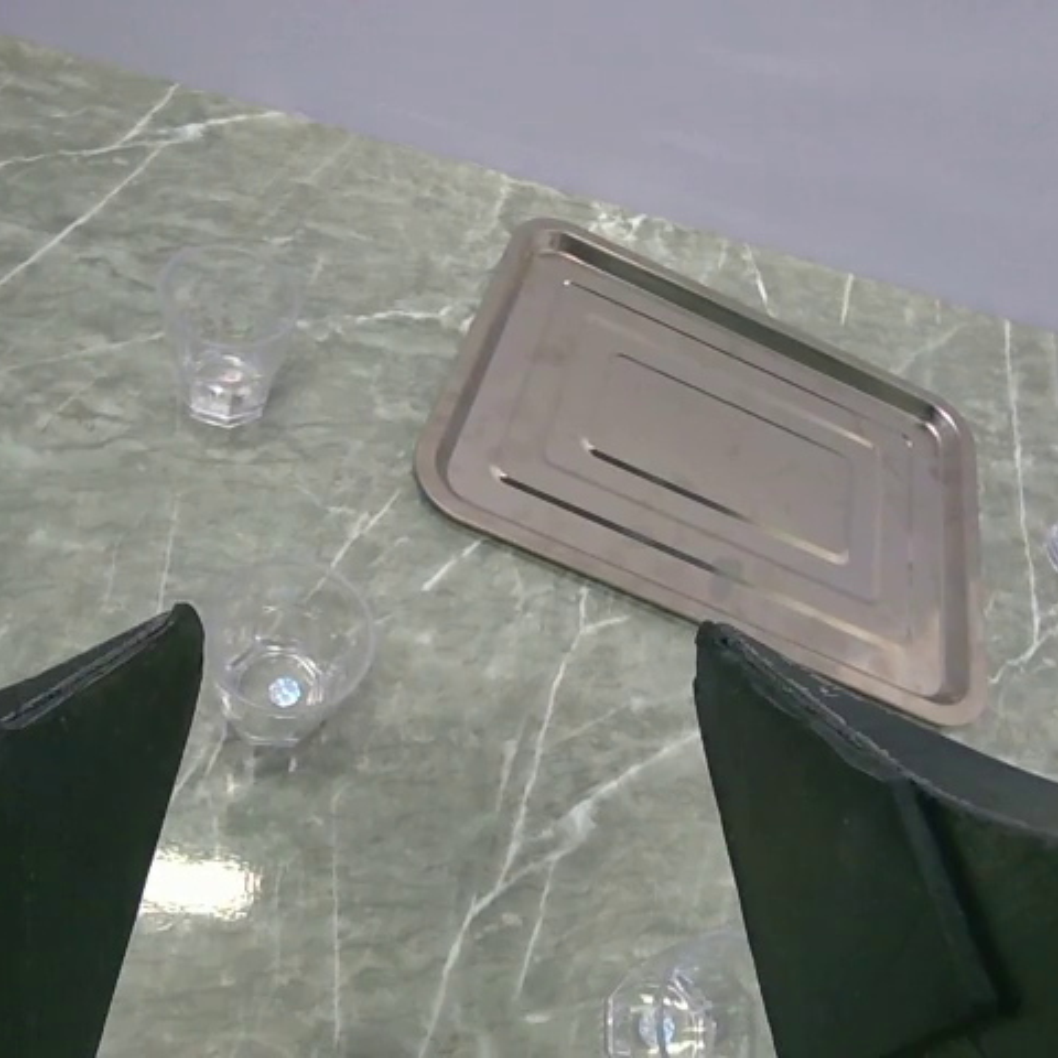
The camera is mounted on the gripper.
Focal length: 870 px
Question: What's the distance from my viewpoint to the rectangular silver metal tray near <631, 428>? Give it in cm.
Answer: 52.1cm

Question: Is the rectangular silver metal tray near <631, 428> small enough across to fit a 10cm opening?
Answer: no

